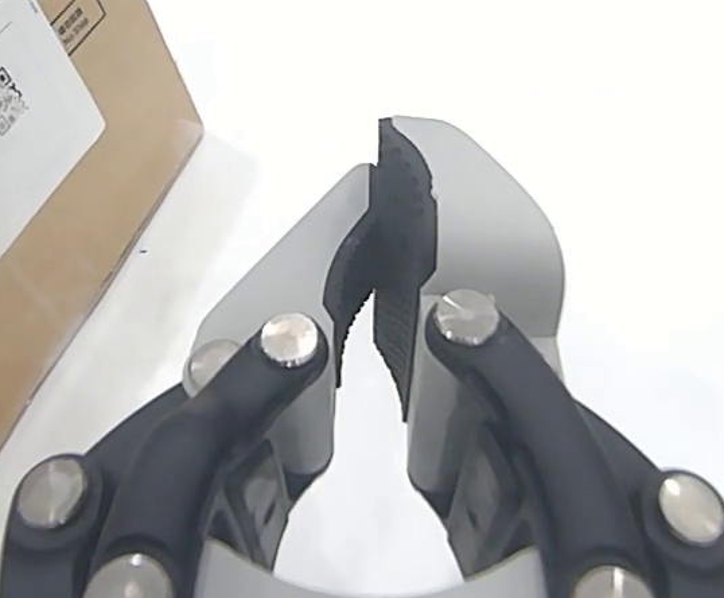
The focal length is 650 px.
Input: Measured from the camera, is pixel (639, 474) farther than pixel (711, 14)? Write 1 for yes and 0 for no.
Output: 0
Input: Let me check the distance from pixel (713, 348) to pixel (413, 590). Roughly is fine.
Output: 15cm
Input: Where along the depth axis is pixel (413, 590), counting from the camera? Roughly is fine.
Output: 25cm
